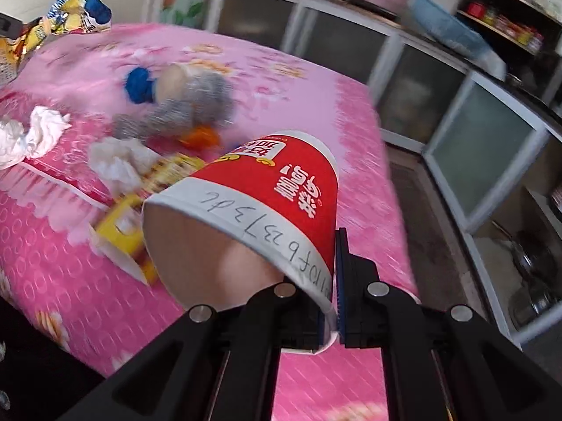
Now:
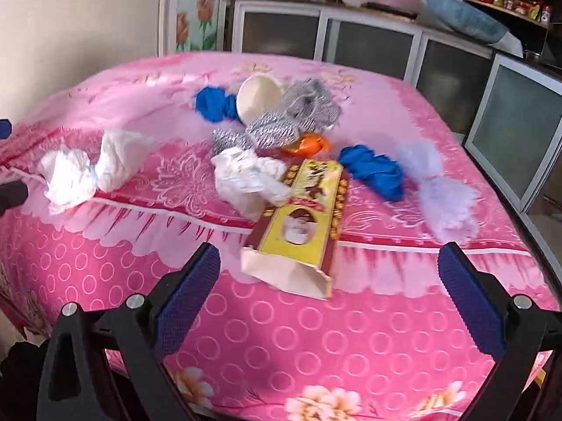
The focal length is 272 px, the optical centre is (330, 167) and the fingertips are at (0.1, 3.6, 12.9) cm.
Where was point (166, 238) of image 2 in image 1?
[58, 206]
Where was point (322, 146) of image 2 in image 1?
[210, 142]
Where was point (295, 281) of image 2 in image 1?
[126, 264]
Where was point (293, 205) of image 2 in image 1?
[138, 198]
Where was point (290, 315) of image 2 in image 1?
[121, 292]
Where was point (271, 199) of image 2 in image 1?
[123, 188]
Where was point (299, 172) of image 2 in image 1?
[165, 166]
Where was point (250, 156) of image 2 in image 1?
[126, 147]
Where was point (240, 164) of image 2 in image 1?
[115, 152]
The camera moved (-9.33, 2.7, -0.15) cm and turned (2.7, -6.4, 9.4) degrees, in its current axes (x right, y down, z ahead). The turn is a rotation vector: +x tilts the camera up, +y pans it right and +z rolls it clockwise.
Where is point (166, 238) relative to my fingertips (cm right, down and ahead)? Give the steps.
Same point in image 1: (58, 206)
Lens distortion: too large to triangulate
Estimated depth ≈ 17.0 cm
Right of the camera ≈ -12.1 cm
Down from the camera ≈ 5.3 cm
From the fingertips = (right, down, depth) - fingertips = (-12.1, 5.3, 17.0) - (0.1, 3.6, 12.9) = (-12.2, 1.7, 4.1) cm
Is that point where the fingertips would close? no
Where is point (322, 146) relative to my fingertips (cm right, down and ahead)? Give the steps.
Same point in image 1: (210, 142)
Lens distortion: too large to triangulate
Estimated depth ≈ 29.6 cm
Right of the camera = (x - centre x) * depth / focal length = (322 - 330) * 29.6 / 272 = -0.9 cm
Down from the camera = (y - centre y) * depth / focal length = (146 - 167) * 29.6 / 272 = -2.3 cm
From the fingertips = (right, down, depth) - fingertips = (-0.9, -2.3, 29.6) - (0.1, 3.6, 12.9) = (-1.0, -5.9, 16.7) cm
Is that point where the fingertips would close? no
